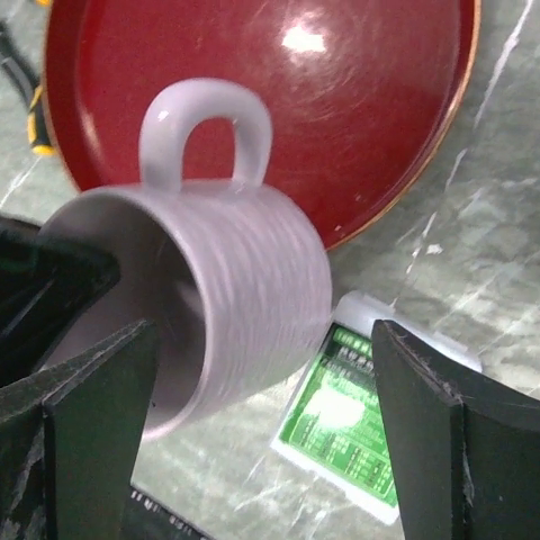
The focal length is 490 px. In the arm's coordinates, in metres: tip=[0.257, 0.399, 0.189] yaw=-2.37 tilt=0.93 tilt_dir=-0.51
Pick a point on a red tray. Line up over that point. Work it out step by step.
Red tray: pixel (356, 66)
Going straight down, the gripper lands at: (315, 314)
Offset right in the picture ≈ -0.010 m, ignoring height (the point only appears right of the landing spot because of the viewpoint)
Offset up in the picture ≈ 0.146 m
Picture right, in the arm's axes = (cos(yaw), sin(yaw)) = (cos(-2.37), sin(-2.37)) = (-0.717, -0.697)
Picture up, in the arm's axes = (-sin(yaw), cos(yaw)) = (0.697, -0.717)
Move = offset right × picture right + offset up × picture up = -0.010 × (-0.717, -0.697) + 0.146 × (0.697, -0.717) = (0.109, -0.098) m
Goal = tip + move = (0.257, 0.399) + (0.109, -0.098) = (0.366, 0.301) m
Length of the move = √(0.109² + (-0.098)²) = 0.147 m
Already lined up (within 0.02 m)? 0.147 ≥ 0.02, so no
